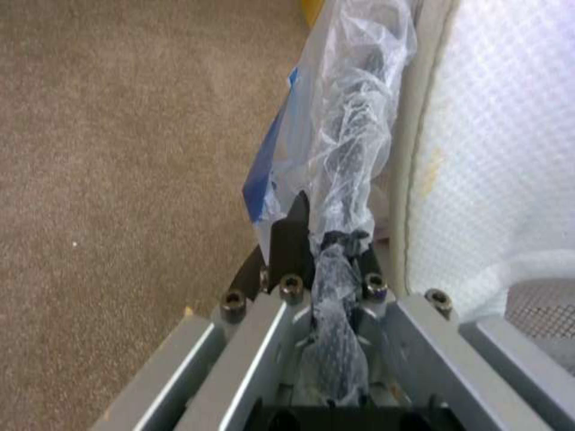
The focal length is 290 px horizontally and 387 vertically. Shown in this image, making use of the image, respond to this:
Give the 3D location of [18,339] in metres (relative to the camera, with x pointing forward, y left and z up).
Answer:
(0.295, 0.278, -0.095)

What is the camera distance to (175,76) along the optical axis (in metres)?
0.491

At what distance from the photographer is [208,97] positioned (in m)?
0.506

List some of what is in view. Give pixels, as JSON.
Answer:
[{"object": "crinkly clear bag", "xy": [353, 120]}]

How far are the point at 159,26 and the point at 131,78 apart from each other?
0.360 feet

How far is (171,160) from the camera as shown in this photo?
436 mm

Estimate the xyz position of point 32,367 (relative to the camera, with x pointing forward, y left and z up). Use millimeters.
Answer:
(292, 262, -115)

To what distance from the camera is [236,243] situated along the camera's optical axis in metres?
0.435

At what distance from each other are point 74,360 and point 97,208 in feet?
0.457

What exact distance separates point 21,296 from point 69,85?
0.229 meters

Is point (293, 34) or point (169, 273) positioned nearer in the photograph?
point (169, 273)

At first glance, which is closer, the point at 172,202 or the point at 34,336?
the point at 34,336

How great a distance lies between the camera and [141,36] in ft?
1.611

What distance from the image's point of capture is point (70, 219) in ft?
1.156

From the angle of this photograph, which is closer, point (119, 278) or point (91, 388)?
point (91, 388)

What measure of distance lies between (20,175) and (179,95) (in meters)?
0.228

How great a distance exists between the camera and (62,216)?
0.349m

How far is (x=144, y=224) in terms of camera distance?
0.387 metres
